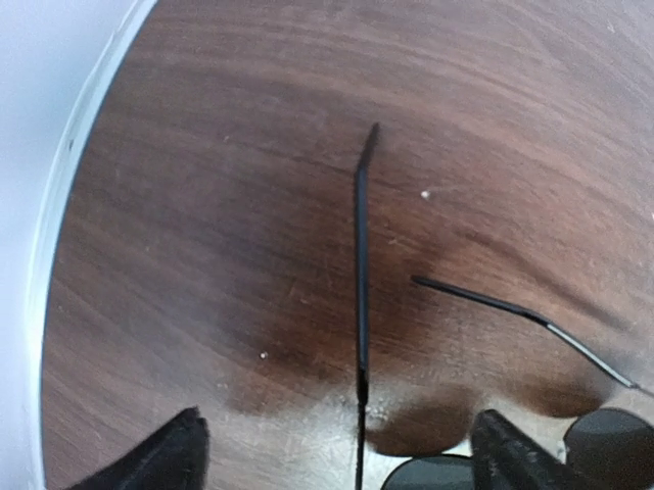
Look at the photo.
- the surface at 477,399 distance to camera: 126 mm
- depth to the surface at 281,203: 126 mm
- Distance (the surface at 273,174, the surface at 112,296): 88 mm
